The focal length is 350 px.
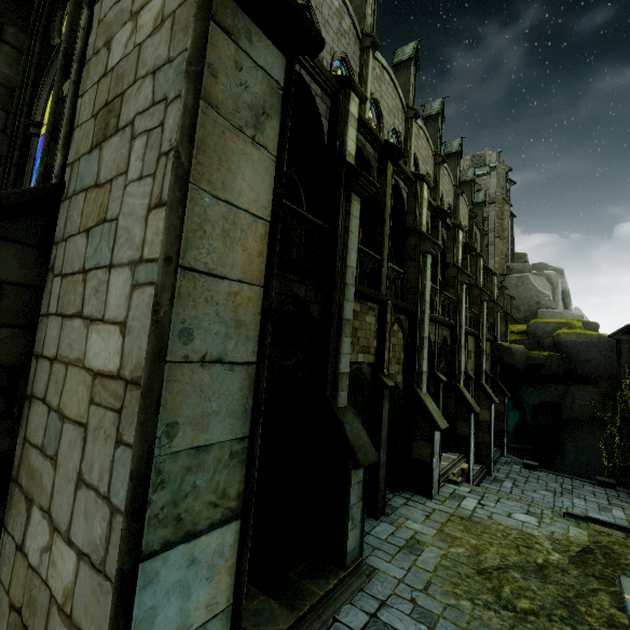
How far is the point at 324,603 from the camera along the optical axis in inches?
262

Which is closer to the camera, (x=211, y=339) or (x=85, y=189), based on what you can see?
(x=211, y=339)

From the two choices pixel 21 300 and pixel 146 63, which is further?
pixel 21 300

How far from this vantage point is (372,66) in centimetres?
1783

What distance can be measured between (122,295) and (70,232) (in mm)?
1475

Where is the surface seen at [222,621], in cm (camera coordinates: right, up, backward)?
(-66, -216, -249)

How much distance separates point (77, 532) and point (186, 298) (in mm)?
1950

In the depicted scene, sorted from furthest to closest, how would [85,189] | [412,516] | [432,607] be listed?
[412,516] > [432,607] > [85,189]

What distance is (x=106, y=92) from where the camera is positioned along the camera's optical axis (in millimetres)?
3351

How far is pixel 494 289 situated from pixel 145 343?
30713mm

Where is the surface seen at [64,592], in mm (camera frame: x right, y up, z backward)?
(-1812, -1998, -2499)

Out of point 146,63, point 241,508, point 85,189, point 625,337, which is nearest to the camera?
point 241,508

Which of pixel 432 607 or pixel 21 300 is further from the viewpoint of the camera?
pixel 432 607

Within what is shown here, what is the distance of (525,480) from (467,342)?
30.0 ft

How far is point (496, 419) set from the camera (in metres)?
27.4

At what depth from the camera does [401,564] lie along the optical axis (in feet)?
27.6

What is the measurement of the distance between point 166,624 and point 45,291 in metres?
3.25

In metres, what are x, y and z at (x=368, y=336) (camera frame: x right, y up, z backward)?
(1.62, -0.63, -10.70)

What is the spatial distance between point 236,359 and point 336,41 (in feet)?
57.6

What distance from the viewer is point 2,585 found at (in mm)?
3195

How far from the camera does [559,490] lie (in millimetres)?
20732

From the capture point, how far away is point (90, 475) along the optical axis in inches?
99.0

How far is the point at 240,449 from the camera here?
2597 millimetres
